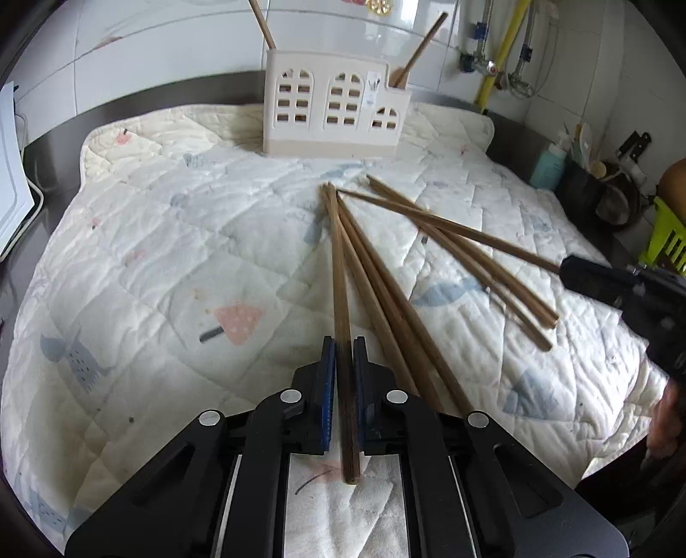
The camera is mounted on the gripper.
The camera sees point x=401, y=370 at a depth of 0.13 m.
Going straight from point x=394, y=492 to point x=210, y=252 covers 0.18 m.
Between point x=210, y=252 and point x=336, y=491, the nearer to the camera turns out to be point x=336, y=491.
Seen from the camera, point x=221, y=279 lies further off than point x=394, y=492 by about 0.07 m.
The camera is separated from point x=193, y=130 by 0.29 m.
The z-distance from the camera to point x=262, y=68 is 0.29 m.
The direct distance between point x=401, y=370 and point x=336, y=491 works out to 0.07 m.
